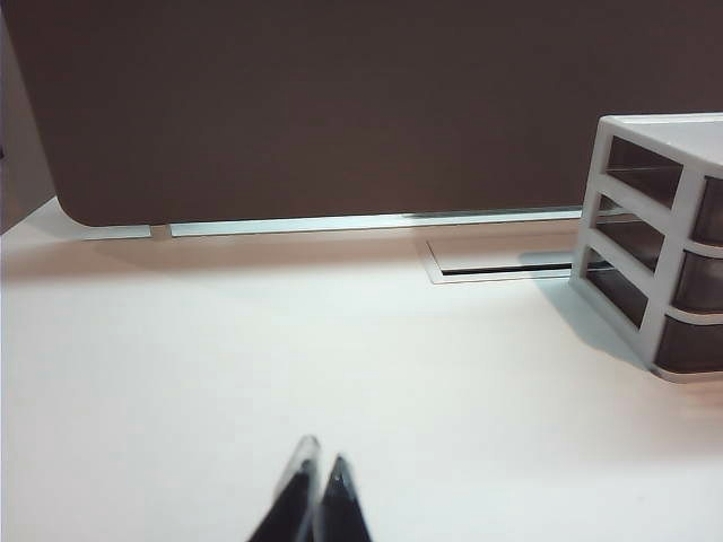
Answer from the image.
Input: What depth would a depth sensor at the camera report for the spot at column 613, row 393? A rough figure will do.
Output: 36 cm
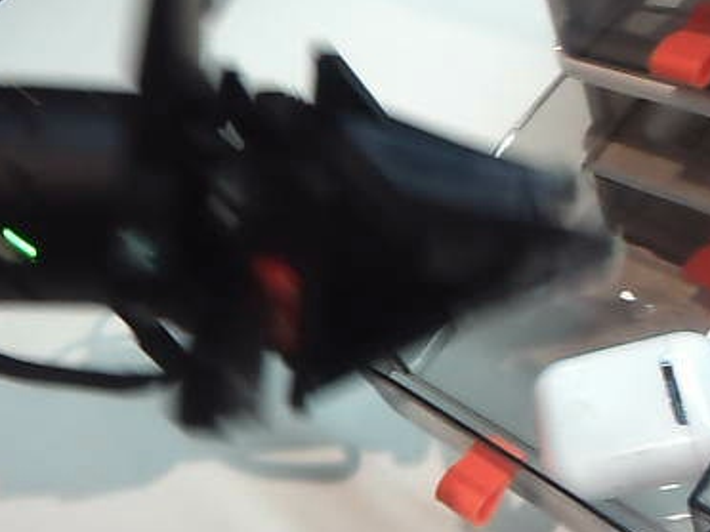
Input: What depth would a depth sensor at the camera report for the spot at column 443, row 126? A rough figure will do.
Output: 46 cm
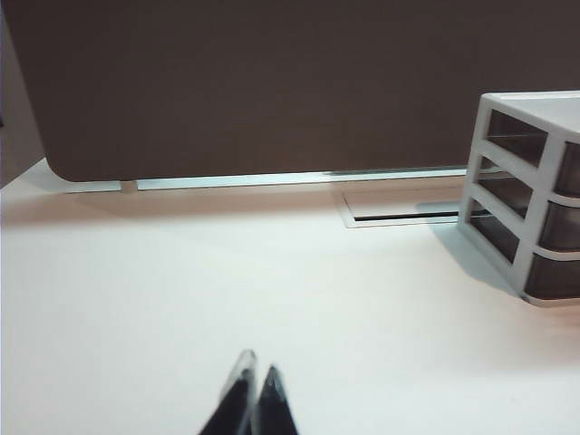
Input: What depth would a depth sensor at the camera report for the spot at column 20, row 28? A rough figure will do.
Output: 48 cm
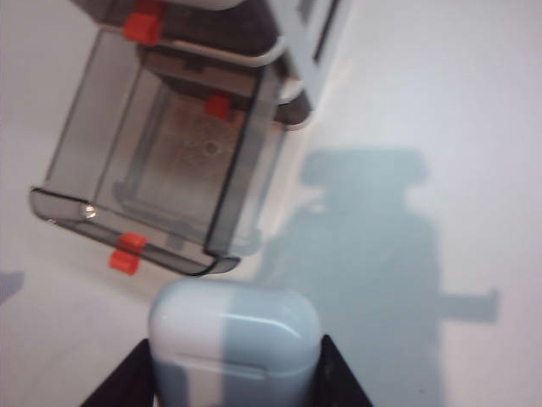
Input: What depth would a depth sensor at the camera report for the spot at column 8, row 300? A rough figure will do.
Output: 35 cm
